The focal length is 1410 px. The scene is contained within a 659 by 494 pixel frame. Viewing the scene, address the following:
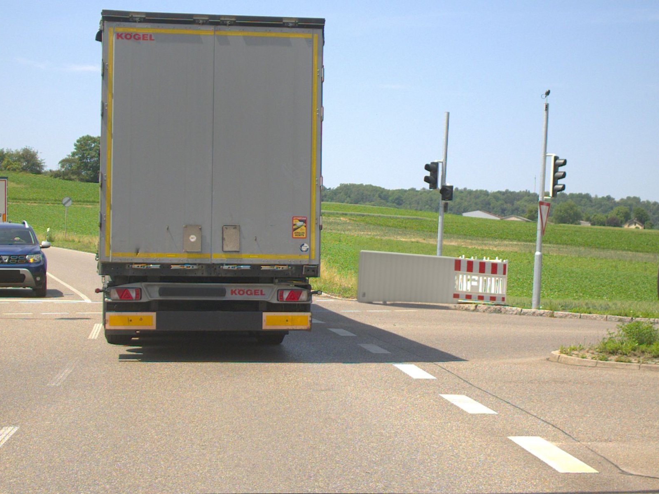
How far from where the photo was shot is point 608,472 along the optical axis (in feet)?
30.3

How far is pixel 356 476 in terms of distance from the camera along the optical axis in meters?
9.11

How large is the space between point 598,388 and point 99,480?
7.21m

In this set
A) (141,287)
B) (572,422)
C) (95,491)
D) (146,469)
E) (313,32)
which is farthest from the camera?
(141,287)

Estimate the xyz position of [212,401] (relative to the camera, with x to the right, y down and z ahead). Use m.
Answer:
(-1.07, 1.40, 12.90)

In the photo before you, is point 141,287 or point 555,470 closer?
point 555,470

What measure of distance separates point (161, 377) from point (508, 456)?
6.03 m

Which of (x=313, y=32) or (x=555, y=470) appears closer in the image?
(x=555, y=470)

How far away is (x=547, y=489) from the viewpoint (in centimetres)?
862

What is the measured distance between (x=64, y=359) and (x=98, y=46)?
3802 mm

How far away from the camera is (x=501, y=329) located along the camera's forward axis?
2406 centimetres

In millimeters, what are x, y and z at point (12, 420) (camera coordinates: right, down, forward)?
(-2549, 1386, 11323)

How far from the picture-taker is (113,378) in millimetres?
14742

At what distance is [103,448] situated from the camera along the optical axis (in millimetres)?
10053

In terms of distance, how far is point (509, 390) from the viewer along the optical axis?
14352 millimetres

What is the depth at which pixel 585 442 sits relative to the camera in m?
10.6

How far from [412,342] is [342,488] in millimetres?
11956

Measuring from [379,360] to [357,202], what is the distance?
2.53 m

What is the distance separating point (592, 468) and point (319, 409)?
3519 mm

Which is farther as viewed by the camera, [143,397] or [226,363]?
[226,363]

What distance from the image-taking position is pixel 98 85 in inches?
603

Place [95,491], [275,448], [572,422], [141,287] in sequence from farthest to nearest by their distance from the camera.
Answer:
[141,287]
[572,422]
[275,448]
[95,491]

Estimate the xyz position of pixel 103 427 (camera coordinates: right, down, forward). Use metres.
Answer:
(-1.77, 1.41, 11.06)
